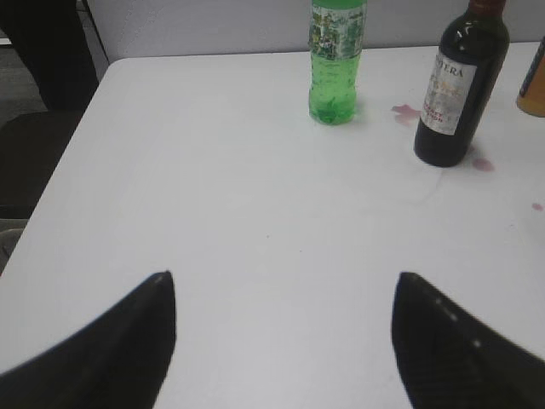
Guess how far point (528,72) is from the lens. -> Approximately 55.6 cm.
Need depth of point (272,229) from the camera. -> Somewhere near 46.0 cm.
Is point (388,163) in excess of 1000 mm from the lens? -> No.
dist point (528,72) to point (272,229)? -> I'd say 40.2 cm.
